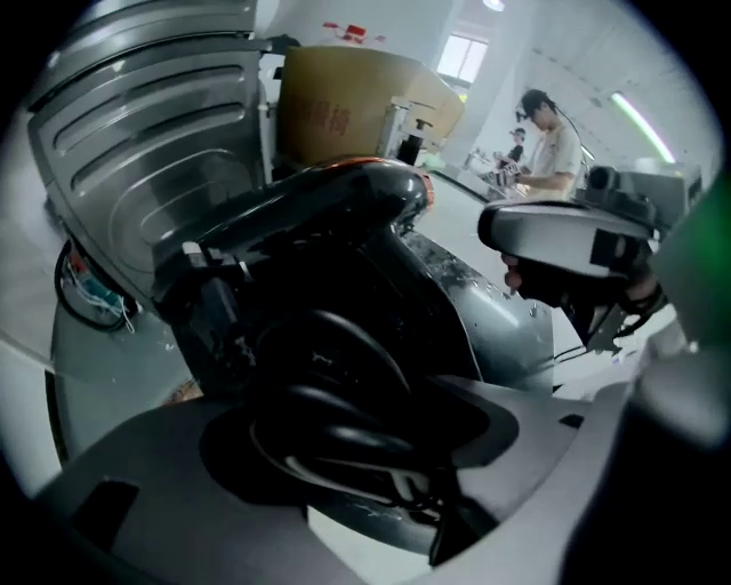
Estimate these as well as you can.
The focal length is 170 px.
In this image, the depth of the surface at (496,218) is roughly 6.9 cm.
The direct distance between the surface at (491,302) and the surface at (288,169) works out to 92.2 cm.
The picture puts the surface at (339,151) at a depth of 45.3 cm.
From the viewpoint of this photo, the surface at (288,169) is 67.5 cm away.
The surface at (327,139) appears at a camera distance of 45.2 cm.
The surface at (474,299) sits 17.7 cm from the camera.
